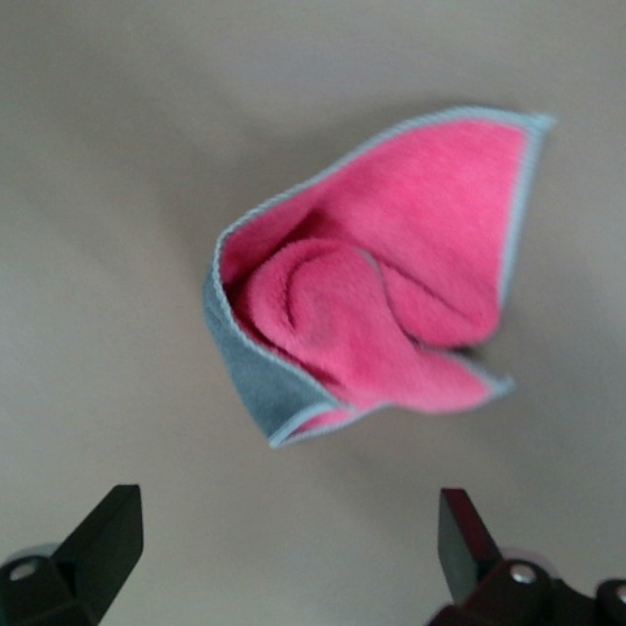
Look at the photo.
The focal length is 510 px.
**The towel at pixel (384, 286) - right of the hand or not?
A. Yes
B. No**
A

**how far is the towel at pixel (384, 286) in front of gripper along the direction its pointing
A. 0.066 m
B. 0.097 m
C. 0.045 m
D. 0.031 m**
A

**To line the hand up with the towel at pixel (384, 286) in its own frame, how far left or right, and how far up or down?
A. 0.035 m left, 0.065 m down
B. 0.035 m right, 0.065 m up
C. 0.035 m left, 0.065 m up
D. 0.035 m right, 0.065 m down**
B

